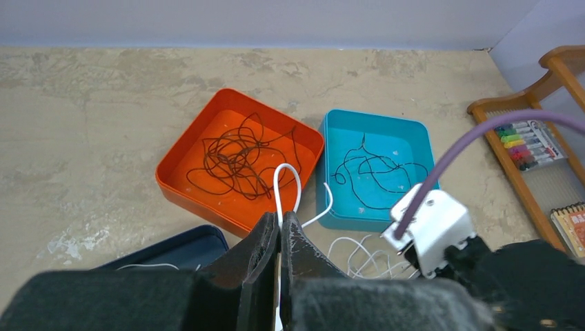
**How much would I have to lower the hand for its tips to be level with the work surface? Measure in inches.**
approx. 11.2 inches

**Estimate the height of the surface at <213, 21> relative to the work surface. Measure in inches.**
approx. 1.8 inches

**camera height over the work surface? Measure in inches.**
approx. 16.8 inches

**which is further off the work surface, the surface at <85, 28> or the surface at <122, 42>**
the surface at <85, 28>

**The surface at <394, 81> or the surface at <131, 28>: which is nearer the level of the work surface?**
the surface at <394, 81>

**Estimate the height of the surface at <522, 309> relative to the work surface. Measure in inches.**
approx. 11.1 inches

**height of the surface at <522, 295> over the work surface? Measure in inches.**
approx. 11.0 inches

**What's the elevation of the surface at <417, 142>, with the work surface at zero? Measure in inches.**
approx. 1.0 inches

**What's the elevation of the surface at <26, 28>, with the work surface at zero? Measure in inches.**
approx. 0.9 inches

